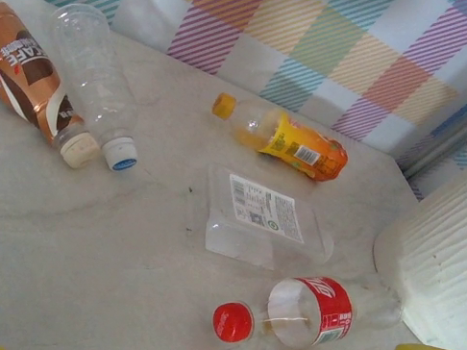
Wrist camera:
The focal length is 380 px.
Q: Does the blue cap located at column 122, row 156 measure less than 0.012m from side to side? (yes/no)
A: No
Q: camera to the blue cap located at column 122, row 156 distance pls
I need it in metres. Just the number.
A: 0.355
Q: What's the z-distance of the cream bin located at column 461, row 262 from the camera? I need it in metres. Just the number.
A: 0.417
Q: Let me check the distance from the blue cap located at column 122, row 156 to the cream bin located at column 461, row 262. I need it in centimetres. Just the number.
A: 38.6
